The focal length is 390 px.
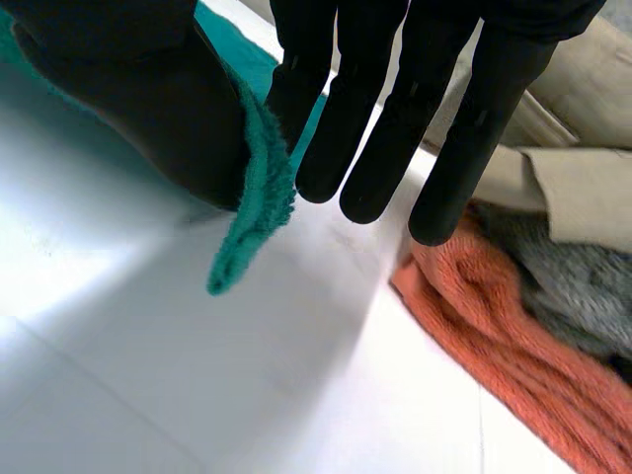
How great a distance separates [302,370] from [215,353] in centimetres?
3.8

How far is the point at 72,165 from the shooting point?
172 millimetres

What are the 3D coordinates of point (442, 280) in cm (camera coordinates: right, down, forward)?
(6.8, 2.5, 20.4)

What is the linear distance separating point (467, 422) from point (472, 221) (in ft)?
0.336

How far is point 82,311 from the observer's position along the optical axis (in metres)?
0.130

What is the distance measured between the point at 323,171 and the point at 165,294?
0.079 m

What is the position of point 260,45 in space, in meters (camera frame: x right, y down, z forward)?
(-0.063, -0.226, 0.465)

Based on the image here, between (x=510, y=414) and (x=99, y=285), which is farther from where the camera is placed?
(x=510, y=414)

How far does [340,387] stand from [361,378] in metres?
0.014

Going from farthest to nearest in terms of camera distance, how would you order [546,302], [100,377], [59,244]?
[546,302], [59,244], [100,377]

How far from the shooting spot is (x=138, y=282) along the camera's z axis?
14.9 centimetres

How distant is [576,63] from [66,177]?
0.699 ft

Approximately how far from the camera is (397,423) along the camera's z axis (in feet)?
0.550

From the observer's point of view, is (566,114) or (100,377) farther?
(566,114)

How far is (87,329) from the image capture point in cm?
12.7

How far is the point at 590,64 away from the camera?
0.148 metres

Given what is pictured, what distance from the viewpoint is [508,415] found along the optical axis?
20.9 centimetres

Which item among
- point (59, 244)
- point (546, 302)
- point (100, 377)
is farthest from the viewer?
point (546, 302)

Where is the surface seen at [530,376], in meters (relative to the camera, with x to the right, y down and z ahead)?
(0.119, 0.078, 0.210)

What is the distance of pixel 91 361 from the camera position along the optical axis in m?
0.121

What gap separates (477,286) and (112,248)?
17.2 centimetres

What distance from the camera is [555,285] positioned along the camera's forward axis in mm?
169
